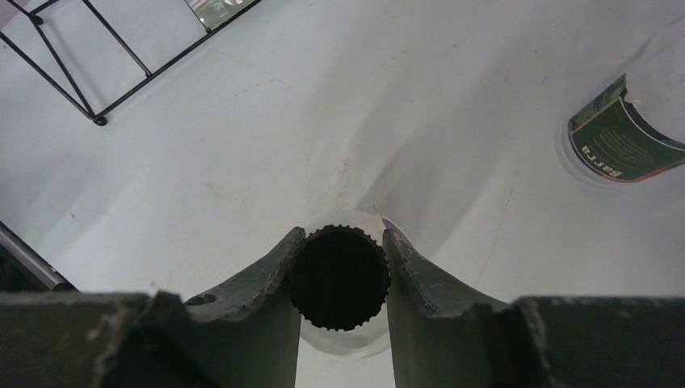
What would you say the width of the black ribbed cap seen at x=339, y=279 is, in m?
0.028 m.
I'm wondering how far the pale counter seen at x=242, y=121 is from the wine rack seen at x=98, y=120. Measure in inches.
6.8 in.
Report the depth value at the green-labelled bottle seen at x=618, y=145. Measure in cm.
27.4 cm.
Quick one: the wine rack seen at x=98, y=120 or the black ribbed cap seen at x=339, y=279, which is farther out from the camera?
The wine rack.
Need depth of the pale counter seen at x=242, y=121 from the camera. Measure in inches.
15.5 in.
